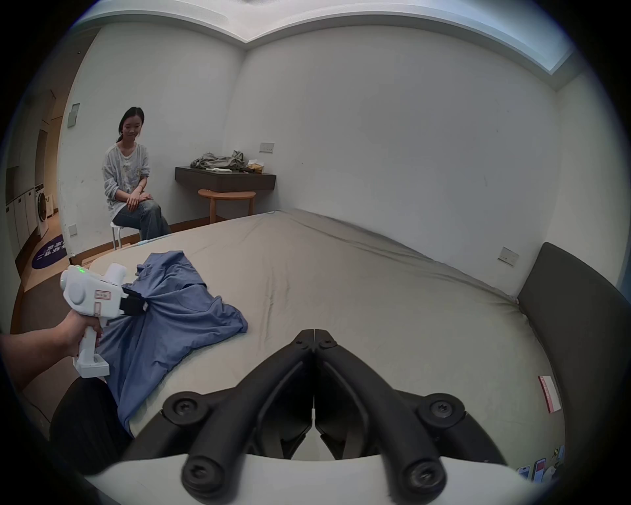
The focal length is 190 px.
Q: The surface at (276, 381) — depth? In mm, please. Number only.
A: 63
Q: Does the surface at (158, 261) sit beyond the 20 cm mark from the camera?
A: Yes.
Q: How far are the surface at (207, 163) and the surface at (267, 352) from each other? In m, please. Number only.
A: 1.687
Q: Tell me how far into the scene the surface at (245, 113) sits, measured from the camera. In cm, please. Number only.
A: 155.1
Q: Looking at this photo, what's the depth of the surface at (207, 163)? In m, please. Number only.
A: 1.388
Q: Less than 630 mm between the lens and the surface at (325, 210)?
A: No.
